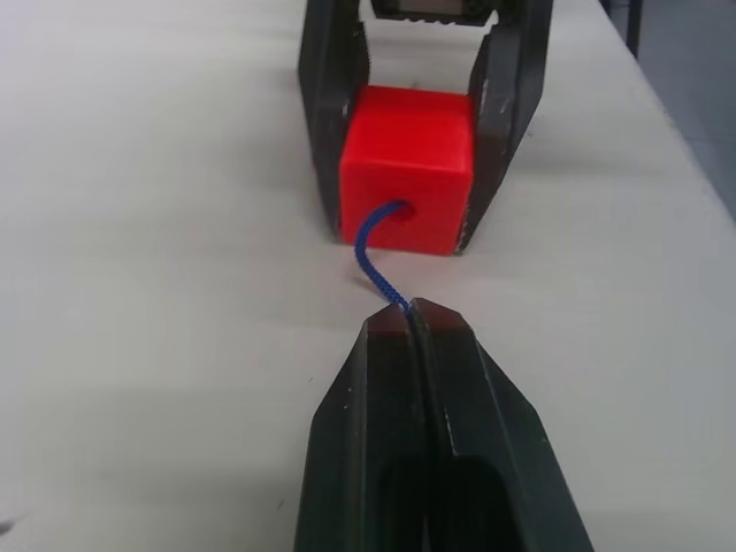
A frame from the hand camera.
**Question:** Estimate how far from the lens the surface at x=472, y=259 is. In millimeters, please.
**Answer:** 120mm

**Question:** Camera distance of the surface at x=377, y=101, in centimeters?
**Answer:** 11.5cm

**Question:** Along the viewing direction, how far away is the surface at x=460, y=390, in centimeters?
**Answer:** 6.4cm

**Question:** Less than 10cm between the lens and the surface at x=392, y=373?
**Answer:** yes

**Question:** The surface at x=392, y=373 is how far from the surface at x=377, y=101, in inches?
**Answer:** 3.0in

